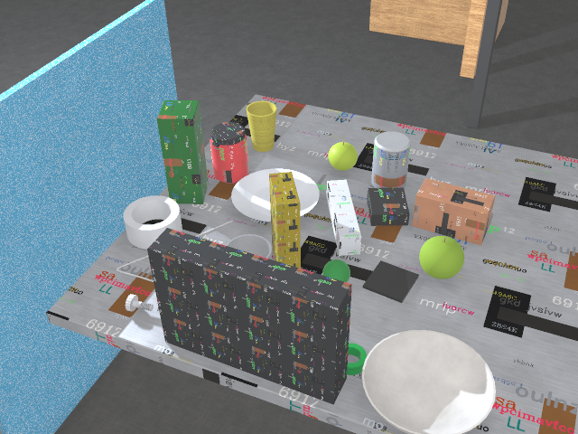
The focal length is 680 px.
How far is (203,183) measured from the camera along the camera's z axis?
1413 mm

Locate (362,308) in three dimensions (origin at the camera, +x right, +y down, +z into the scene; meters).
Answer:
(0.127, 0.158, 1.177)

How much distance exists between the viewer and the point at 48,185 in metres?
1.494

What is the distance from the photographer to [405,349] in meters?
1.072

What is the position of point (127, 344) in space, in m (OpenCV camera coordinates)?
(-0.269, 0.213, 1.137)

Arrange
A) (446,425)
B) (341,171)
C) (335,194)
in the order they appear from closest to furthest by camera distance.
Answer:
(446,425) → (335,194) → (341,171)

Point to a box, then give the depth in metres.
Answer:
(452, 211), 1.282 metres

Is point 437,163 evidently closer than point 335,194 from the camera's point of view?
No

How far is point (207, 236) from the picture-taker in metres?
1.334

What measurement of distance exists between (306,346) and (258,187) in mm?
544

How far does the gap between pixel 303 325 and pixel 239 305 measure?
0.332 feet

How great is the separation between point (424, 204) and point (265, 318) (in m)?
0.472

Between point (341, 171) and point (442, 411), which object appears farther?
point (341, 171)

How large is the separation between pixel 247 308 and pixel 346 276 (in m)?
0.270

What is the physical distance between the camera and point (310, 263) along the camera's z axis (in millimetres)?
1269

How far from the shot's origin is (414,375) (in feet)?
3.475

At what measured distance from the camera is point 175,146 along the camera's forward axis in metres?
1.328

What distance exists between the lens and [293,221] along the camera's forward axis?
1152 mm

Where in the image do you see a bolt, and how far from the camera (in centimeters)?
[135, 304], 117.0 centimeters
